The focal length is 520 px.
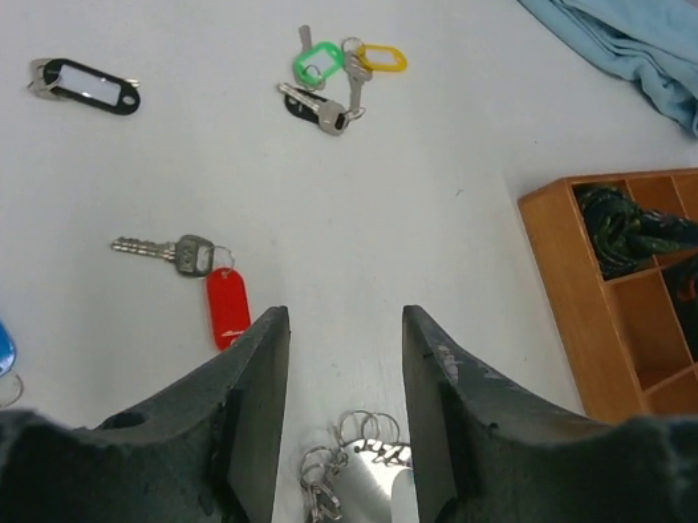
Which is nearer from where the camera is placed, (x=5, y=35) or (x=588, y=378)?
(x=5, y=35)

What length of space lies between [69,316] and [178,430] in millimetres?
210

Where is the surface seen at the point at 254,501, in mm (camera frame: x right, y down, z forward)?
(-17, 44, 96)

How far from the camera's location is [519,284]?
413 mm

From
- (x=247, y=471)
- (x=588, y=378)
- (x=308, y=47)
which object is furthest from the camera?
(x=588, y=378)

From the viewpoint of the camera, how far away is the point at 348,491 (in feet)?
0.961

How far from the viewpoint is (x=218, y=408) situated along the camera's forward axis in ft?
0.263

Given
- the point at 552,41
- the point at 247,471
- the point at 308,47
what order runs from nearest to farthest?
the point at 247,471 < the point at 308,47 < the point at 552,41

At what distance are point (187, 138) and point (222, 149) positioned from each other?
0.069 ft

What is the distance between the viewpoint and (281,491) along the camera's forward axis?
0.275m

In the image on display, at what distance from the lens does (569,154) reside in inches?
19.77

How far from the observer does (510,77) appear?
48.5 centimetres

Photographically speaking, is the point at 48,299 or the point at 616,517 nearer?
the point at 616,517

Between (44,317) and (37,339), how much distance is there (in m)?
0.010

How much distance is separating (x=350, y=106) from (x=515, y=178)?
16.6cm

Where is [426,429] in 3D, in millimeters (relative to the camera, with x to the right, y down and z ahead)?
(15, 33, 103)

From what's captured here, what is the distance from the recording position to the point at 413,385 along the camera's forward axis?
0.395 feet

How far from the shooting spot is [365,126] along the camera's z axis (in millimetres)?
375

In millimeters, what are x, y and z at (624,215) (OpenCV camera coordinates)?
(207, -34, 385)

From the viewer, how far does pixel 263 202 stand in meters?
0.316

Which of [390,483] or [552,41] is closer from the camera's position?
[390,483]

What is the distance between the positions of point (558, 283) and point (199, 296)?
0.284 m

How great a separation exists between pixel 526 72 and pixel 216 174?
1.142ft
